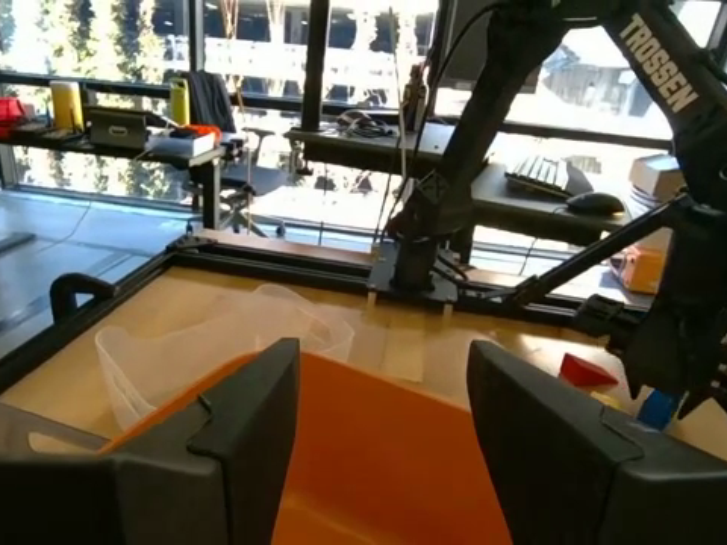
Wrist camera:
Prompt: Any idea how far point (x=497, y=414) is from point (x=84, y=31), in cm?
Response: approx. 405.6 centimeters

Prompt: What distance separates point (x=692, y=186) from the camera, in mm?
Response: approx. 420 millimeters

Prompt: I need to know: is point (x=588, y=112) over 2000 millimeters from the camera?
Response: yes

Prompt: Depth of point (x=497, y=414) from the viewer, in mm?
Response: approx. 89 millimeters

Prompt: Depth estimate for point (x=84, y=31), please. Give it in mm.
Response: approx. 3231 millimeters

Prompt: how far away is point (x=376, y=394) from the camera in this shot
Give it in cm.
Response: approx. 32.6 centimeters

